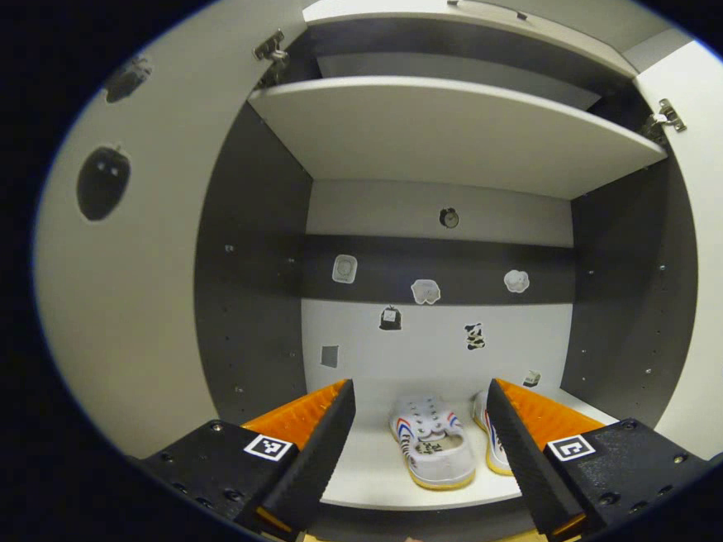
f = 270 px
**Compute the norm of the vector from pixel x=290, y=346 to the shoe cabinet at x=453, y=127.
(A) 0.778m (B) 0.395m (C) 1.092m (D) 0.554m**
(B) 0.395m

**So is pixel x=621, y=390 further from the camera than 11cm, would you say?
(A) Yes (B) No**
(A) Yes

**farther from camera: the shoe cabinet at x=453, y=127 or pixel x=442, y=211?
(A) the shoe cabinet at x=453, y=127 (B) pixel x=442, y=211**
(B) pixel x=442, y=211

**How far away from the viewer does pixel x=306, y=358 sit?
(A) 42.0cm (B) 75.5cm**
(A) 42.0cm

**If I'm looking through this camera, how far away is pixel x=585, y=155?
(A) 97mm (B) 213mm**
(B) 213mm

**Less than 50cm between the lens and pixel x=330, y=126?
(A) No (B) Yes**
(B) Yes

